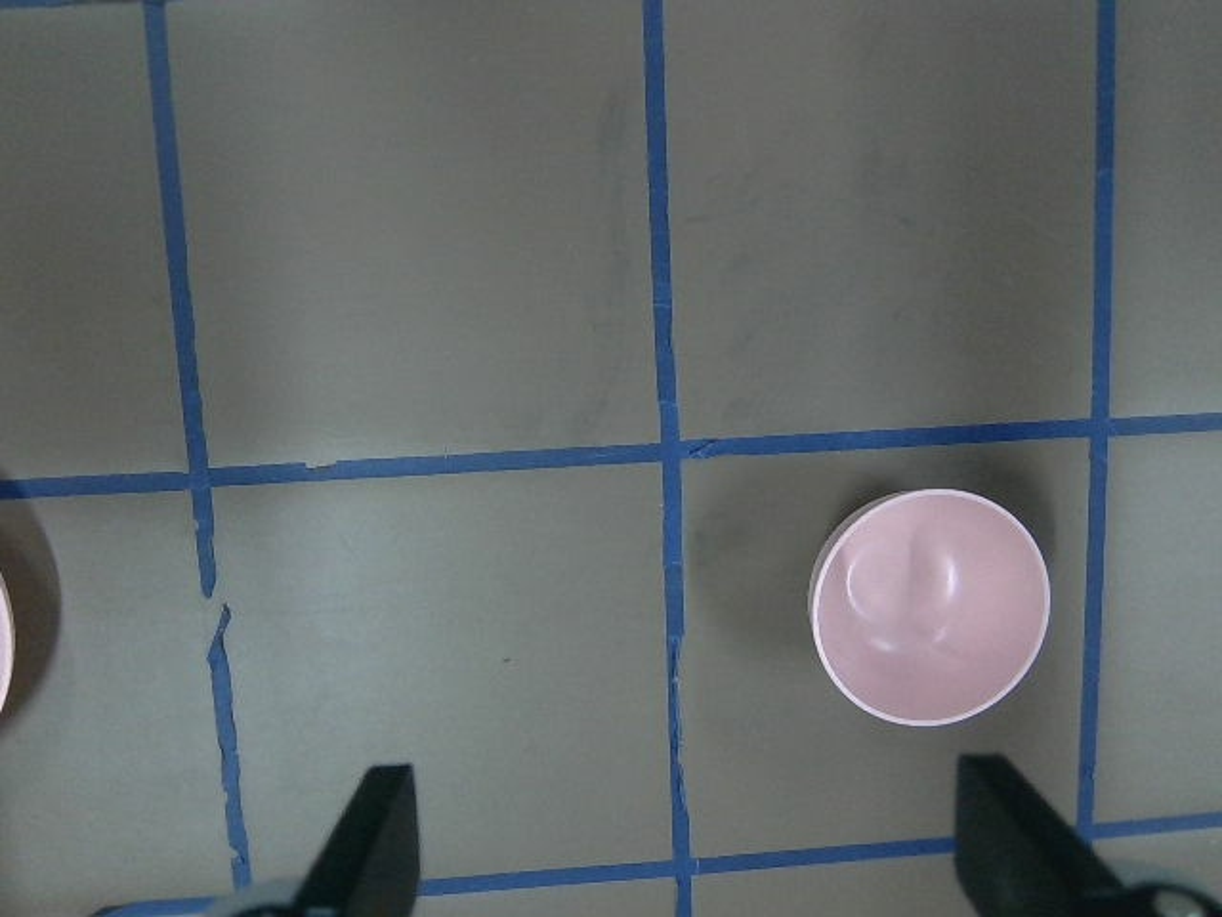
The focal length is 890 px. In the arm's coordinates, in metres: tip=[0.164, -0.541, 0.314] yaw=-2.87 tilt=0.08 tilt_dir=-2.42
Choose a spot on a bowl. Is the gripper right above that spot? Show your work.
Bowl: pixel (930, 597)
Spot straight below the gripper: (601, 530)
Offset right in the image ≈ 0.176 m
Offset up in the image ≈ -0.042 m
Image right, in the arm's axes = (cos(yaw), sin(yaw)) = (cos(-2.87), sin(-2.87)) = (-0.963, -0.268)
Image up, in the arm's axes = (-sin(yaw), cos(yaw)) = (0.268, -0.963)
Move = offset right × image right + offset up × image up = 0.176 × (-0.963, -0.268) + (-0.042) × (0.268, -0.963) = (-0.181, -0.007) m
Goal = tip + move = (0.164, -0.541) + (-0.181, -0.007) = (-0.017, -0.548) m
Distance to move = √((-0.181)² + (-0.007)²) = 0.181 m
Lined up (within 0.02 m)? 0.181 ≥ 0.02, so no
